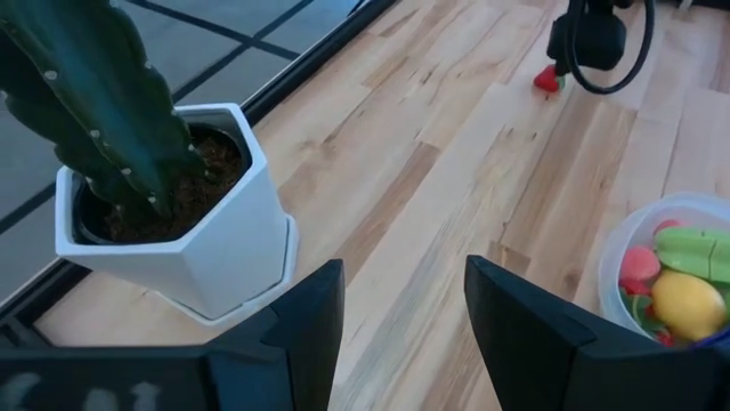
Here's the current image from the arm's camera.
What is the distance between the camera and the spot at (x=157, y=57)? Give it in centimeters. Roughly 216.6 centimeters.
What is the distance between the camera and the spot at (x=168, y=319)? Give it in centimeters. Somewhere near 33.0 centimeters.
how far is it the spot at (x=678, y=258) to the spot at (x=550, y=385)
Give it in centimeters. The distance is about 32.9 centimeters.
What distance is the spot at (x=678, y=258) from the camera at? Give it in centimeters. I'd say 30.4 centimeters.
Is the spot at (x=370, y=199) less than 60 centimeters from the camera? Yes
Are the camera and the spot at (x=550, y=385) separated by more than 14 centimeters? No
